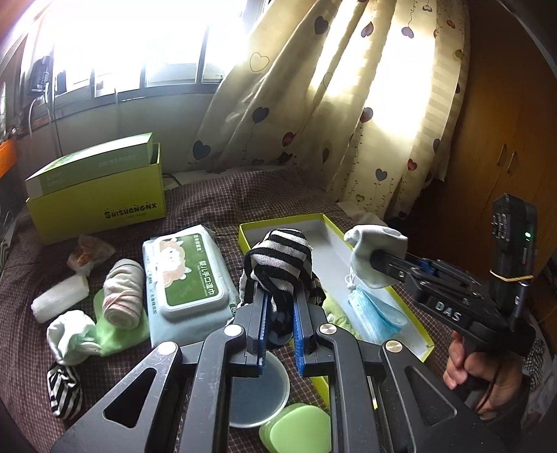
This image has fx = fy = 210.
Estimate the camera's range to the spot at (304, 101).
A: 11.5 inches
B: 43.4 inches
C: 27.9 inches
D: 18.0 inches
Answer:
D
Estimate the camera's range to the spot at (388, 279).
A: 7.5 inches
B: 13.9 inches
C: 2.2 inches
D: 4.0 inches
Answer:
A
Estimate the camera's range to the spot at (167, 304).
A: 1.4 inches
B: 13.2 inches
C: 2.9 inches
D: 6.2 inches
Answer:
D
Estimate the camera's range to the spot at (162, 345).
A: 2.6 inches
B: 0.7 inches
C: 1.3 inches
D: 0.3 inches
Answer:
A
